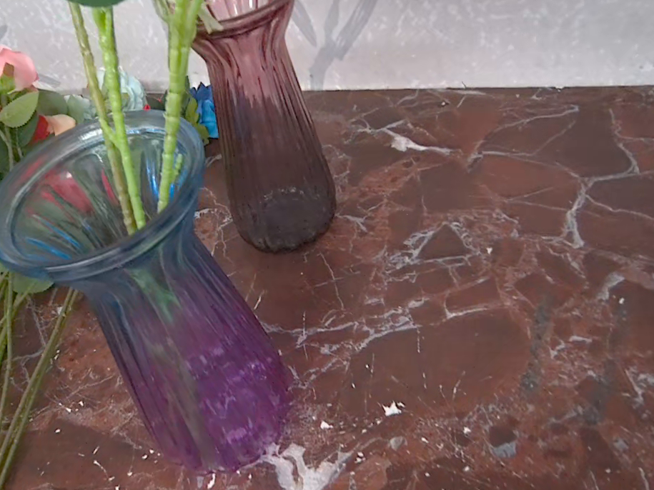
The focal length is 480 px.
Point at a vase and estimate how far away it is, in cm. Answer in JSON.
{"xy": [164, 321], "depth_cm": 23.8}
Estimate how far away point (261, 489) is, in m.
0.338
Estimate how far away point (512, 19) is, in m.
0.539
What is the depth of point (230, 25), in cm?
31.4
